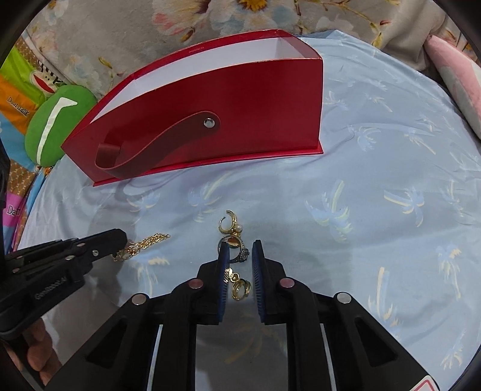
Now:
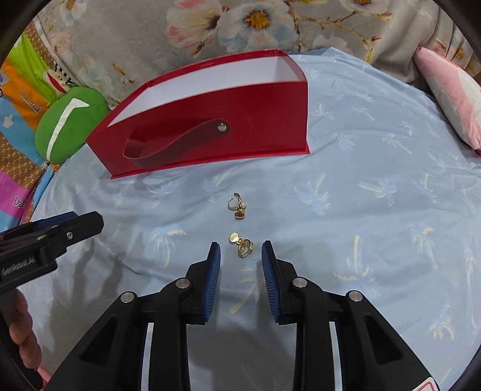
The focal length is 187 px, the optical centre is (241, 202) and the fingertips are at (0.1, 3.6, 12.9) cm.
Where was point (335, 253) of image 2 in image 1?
[355, 291]
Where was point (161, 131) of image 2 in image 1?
[136, 131]
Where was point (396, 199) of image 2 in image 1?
[424, 215]
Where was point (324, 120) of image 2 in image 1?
[336, 111]
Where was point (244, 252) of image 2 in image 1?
[240, 295]
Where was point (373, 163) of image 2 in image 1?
[397, 166]
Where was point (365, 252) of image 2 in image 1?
[390, 288]
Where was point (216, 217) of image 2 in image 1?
[204, 243]
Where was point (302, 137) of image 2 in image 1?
[314, 131]
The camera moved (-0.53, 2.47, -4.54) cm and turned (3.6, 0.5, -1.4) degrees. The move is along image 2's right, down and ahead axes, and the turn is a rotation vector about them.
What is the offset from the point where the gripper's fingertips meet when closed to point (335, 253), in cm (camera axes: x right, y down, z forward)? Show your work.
Same point in image 1: (355, 291)
Lens distortion: too large to triangulate
Estimated depth ≈ 13.8 cm
Right of the camera ≈ 7.8 cm
Down from the camera ≈ 4.3 cm
From the fingertips = (right, down, depth) - fingertips = (7.8, 4.3, 13.8) - (0.1, 3.6, 12.9) = (7.7, 0.7, 0.9) cm
Between the fingers? no
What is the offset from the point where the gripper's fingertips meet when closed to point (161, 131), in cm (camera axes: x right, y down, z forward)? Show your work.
Same point in image 1: (136, 131)
Lens distortion: too large to triangulate
Estimated depth ≈ 20.3 cm
Right of the camera ≈ -9.9 cm
Down from the camera ≈ -8.7 cm
From the fingertips = (right, down, depth) - fingertips = (-9.9, -8.7, 20.3) - (0.1, 3.6, 12.9) = (-10.0, -12.3, 7.4) cm
Between the fingers? no
